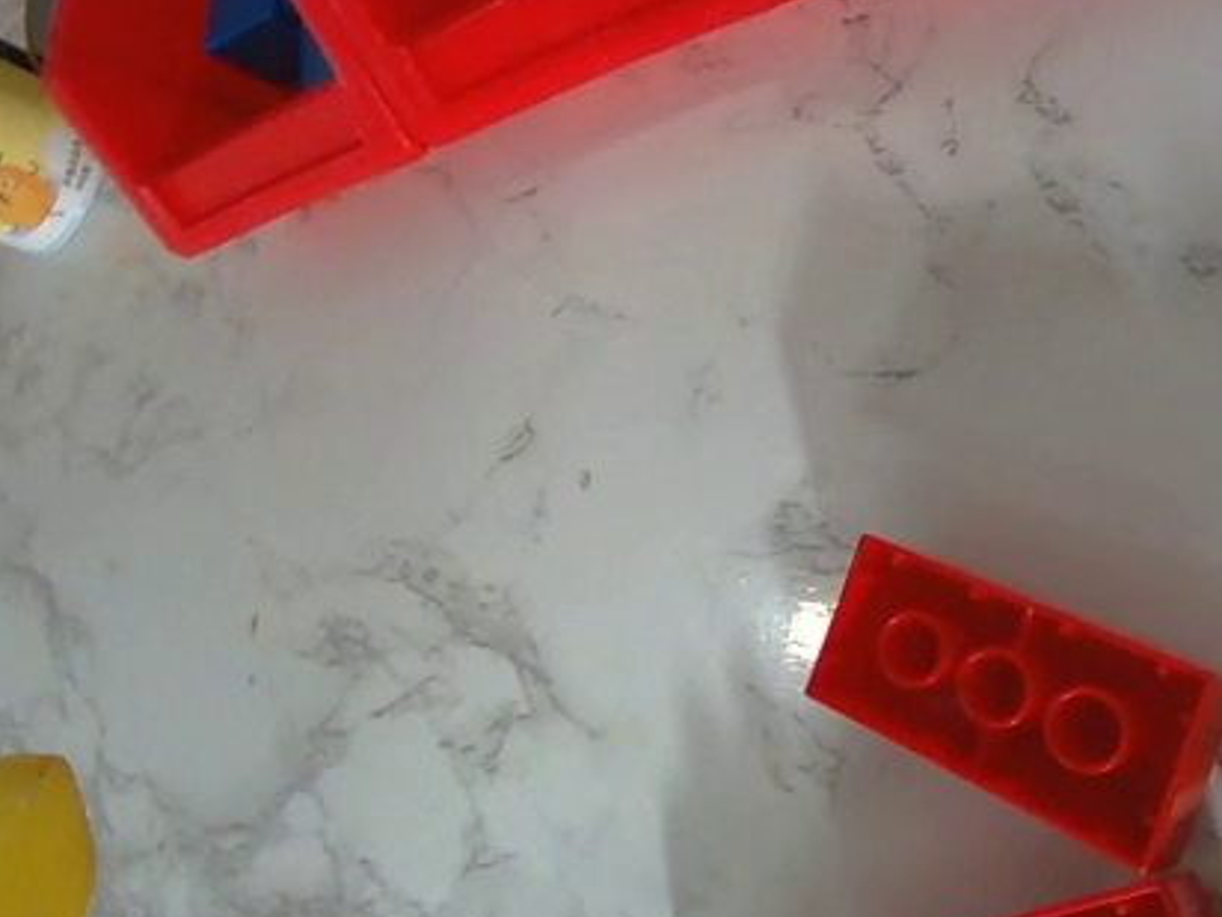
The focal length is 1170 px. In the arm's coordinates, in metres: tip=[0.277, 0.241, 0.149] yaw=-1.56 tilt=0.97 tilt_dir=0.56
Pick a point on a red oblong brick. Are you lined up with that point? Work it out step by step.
Red oblong brick: pixel (1024, 695)
Where the gripper would land if lowered vertically: (1122, 815)
Error right in the picture ≈ -0.014 m
Error up in the picture ≈ 0.019 m
Picture right, in the arm's axes = (cos(yaw), sin(yaw)) = (cos(-1.56), sin(-1.56)) = (0.011, -1.000)
Picture up, in the arm's axes = (-sin(yaw), cos(yaw)) = (1.000, 0.011)
Move = error right * picture right + error up * picture up = -0.014 * (0.011, -1.000) + 0.019 * (1.000, 0.011) = (0.019, 0.014) m
New position = tip + move = (0.277, 0.241) + (0.019, 0.014) = (0.296, 0.255) m
Length of the move = sqrt(0.019^2 + 0.014^2) = 0.024 m
Lined up (within 0.02 m)? 0.024 >= 0.02, so no
